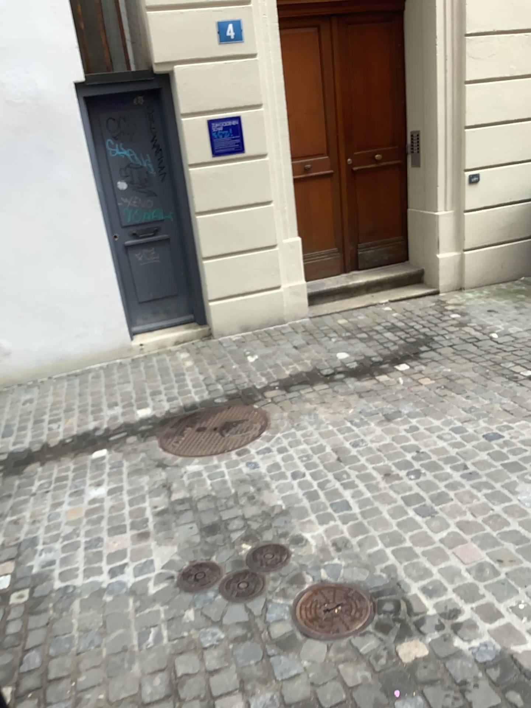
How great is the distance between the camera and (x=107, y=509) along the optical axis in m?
3.01

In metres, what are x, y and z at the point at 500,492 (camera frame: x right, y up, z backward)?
(1.05, -0.65, -2.63)

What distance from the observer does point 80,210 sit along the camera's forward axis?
15.2 feet

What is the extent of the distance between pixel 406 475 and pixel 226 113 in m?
3.29

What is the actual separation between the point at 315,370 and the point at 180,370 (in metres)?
1.10

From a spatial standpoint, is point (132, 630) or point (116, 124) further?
point (116, 124)

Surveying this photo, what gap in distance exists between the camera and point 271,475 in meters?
3.09

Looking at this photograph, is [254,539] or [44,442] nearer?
[254,539]

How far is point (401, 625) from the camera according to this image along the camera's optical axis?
201 centimetres

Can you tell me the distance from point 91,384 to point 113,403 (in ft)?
1.49

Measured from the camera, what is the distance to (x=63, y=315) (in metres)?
4.88

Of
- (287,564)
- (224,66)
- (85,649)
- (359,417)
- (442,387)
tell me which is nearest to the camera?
(85,649)

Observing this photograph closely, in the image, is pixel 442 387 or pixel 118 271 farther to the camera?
pixel 118 271

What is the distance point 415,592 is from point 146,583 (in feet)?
3.46

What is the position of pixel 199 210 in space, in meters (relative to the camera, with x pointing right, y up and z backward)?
(-0.54, 1.12, -4.88)

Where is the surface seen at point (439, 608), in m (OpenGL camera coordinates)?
(0.61, -0.91, -2.05)

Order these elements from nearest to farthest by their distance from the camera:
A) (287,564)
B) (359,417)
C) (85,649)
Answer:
1. (85,649)
2. (287,564)
3. (359,417)

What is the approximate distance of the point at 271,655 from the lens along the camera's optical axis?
1963 millimetres

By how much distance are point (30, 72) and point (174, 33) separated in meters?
1.09

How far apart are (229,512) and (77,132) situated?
3149 millimetres

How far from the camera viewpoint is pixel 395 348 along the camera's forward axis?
4602mm

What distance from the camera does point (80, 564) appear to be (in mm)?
2596

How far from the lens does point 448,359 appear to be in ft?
14.0
